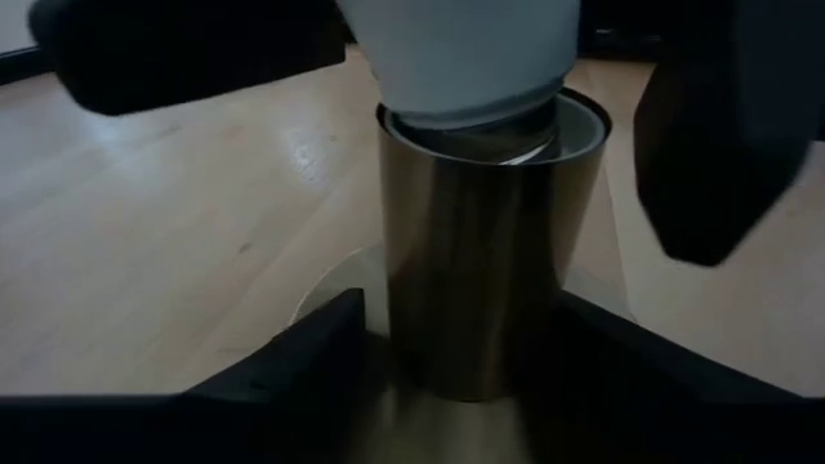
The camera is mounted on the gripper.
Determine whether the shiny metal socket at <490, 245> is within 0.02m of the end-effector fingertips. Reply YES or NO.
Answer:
NO
